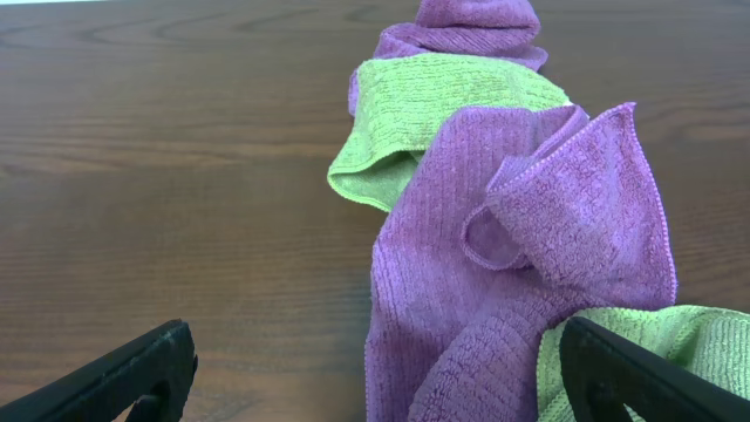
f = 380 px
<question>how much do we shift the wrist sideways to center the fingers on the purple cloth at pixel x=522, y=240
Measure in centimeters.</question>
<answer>7.3cm to the right</answer>
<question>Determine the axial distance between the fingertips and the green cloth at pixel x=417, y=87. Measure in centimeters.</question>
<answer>20.3cm</answer>
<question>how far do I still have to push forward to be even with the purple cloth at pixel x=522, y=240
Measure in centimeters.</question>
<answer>9.0cm</answer>
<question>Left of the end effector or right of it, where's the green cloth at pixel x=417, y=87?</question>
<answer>Right</answer>
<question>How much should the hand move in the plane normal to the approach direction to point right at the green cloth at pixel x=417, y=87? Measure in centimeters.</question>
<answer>3.1cm to the right / 3.9cm up</answer>
